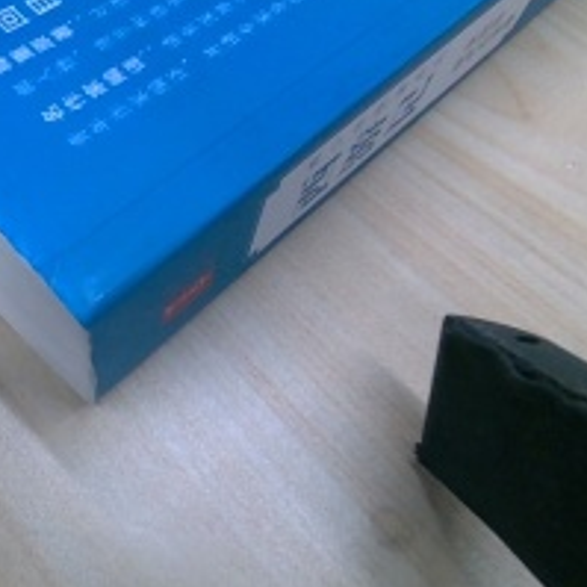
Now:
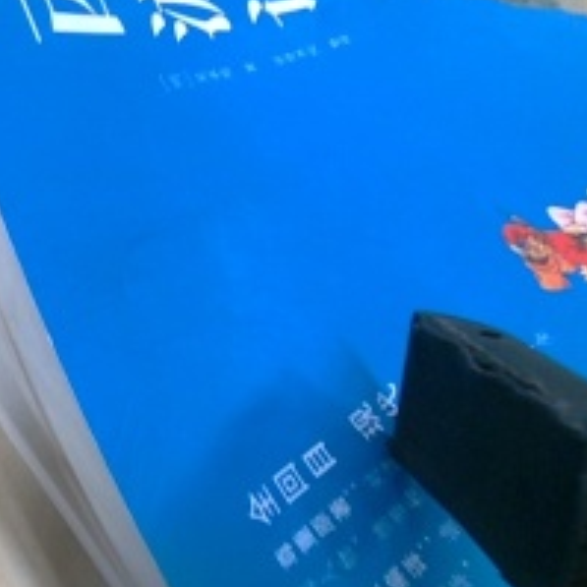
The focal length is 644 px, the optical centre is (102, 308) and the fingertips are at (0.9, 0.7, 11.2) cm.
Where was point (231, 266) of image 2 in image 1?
out of view
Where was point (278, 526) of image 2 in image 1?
out of view
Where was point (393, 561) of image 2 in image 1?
[113, 64]
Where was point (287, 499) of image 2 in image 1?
[6, 30]
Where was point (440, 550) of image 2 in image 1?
[160, 54]
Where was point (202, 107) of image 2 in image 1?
out of view
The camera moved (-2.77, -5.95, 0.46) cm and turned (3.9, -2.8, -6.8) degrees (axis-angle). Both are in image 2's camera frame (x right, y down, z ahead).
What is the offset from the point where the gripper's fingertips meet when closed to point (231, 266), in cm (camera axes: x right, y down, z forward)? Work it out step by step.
Same point in image 1: out of view, so can't triangulate
Estimated depth: about 10.3 cm
Right of the camera = (x - centre x) * depth / focal length = (231 - 102) * 10.3 / 644 = 2.1 cm
Down from the camera = (y - centre y) * depth / focal length = (266 - 308) * 10.3 / 644 = -0.7 cm
Offset = (right, down, depth) - fingertips = (2.1, -0.7, 10.3) - (0.9, 0.7, 11.2) = (1.2, -1.4, -0.9) cm
Between the fingers? maybe
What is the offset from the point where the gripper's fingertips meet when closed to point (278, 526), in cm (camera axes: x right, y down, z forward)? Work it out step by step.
Same point in image 1: out of view, so can't triangulate
Estimated depth: about 8.6 cm
Right of the camera = (x - centre x) * depth / focal length = (278 - 102) * 8.6 / 644 = 2.4 cm
Down from the camera = (y - centre y) * depth / focal length = (526 - 308) * 8.6 / 644 = 2.9 cm
Offset = (right, down, depth) - fingertips = (2.4, 2.9, 8.6) - (0.9, 0.7, 11.2) = (1.5, 2.2, -2.6) cm
Between the fingers? maybe
